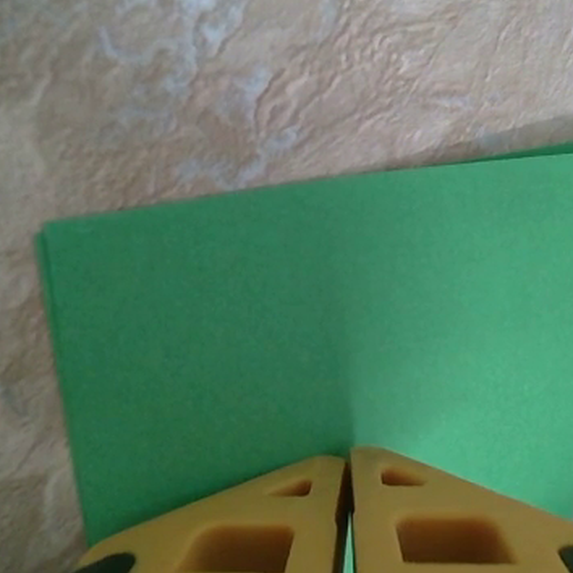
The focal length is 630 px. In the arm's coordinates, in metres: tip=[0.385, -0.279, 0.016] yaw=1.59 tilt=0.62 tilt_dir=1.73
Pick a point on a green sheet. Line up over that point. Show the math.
Green sheet: at (432, 314)
Where the gripper would land: (340, 475)
Gap right in the picture ≈ 0.013 m
Gap up in the picture ≈ 0.024 m
Picture right, in the arm's axes = (cos(yaw), sin(yaw)) = (cos(1.59), sin(1.59)) = (-0.019, 1.000)
Picture up, in the arm's axes = (-sin(yaw), cos(yaw)) = (-1.000, -0.019)
Move = gap right × picture right + gap up × picture up = 0.013 × (-0.019, 1.000) + 0.024 × (-1.000, -0.019) = (-0.024, 0.013) m
Target = tip + move = (0.385, -0.279) + (-0.024, 0.013) = (0.361, -0.266) m
Distance to move = √((-0.024)² + 0.013²) = 0.027 m
Lined up already (within 0.02 m)? 0.027 ≥ 0.02, so no
